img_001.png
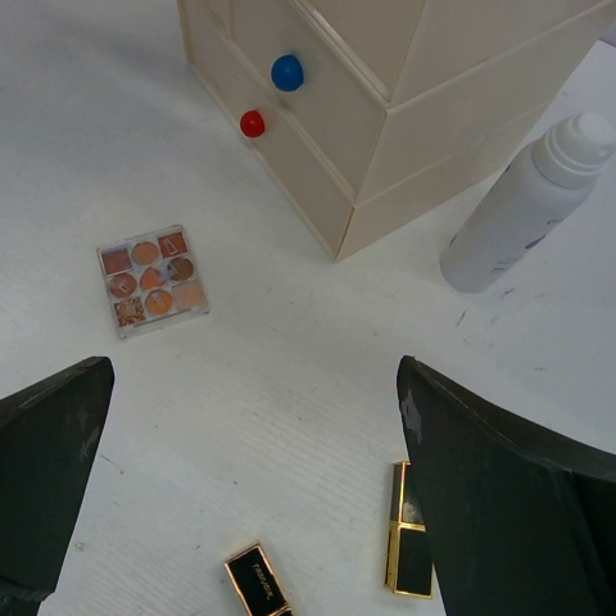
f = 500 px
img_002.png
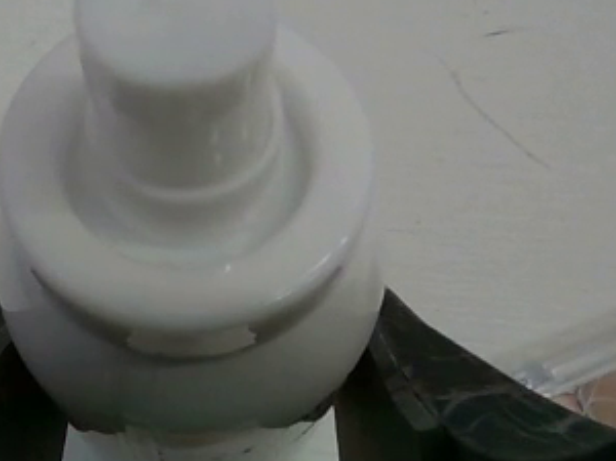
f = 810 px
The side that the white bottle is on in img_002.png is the left.
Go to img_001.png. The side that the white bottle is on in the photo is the right.
